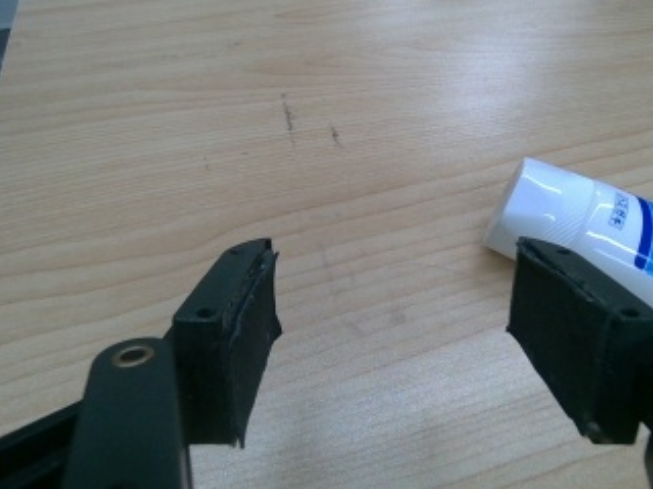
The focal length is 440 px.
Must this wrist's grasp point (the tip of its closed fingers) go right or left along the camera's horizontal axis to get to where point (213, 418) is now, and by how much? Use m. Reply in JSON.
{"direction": "left", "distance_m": 0.034}

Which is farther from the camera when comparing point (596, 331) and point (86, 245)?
point (86, 245)

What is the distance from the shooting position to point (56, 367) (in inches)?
6.29

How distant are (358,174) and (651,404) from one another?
0.156 m

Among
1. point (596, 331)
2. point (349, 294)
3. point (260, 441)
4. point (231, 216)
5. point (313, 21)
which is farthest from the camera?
point (313, 21)

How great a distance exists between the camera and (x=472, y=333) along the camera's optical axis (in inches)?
6.32

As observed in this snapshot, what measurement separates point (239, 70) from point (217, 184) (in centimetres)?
8.6

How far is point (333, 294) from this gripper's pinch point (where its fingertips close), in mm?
64

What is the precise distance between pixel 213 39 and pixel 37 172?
127 millimetres

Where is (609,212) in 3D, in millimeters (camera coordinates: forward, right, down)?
(141, 93, -10)

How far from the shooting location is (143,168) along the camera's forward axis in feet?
0.699

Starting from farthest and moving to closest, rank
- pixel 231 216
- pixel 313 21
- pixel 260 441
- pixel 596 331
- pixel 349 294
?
pixel 313 21
pixel 231 216
pixel 349 294
pixel 260 441
pixel 596 331

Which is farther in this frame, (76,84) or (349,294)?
(76,84)

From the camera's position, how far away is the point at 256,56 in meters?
0.261

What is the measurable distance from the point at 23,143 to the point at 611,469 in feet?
0.928

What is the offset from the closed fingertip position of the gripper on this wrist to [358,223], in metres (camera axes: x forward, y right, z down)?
(0.080, -0.001, -0.011)

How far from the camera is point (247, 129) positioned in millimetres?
226

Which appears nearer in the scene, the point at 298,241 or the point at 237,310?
the point at 237,310

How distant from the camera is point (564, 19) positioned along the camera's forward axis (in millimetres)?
276

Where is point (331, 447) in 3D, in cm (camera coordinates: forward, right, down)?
(14.1, 0.2, 6.5)

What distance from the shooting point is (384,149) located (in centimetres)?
21.5

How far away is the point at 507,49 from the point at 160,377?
27.2 centimetres

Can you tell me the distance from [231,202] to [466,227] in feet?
0.339

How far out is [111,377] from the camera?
0.207 ft

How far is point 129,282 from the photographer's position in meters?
0.178

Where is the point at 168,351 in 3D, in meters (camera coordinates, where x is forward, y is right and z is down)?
(0.069, -0.024, 0.016)

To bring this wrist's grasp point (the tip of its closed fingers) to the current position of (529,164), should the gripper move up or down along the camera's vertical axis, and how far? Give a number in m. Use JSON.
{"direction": "up", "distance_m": 0.031}
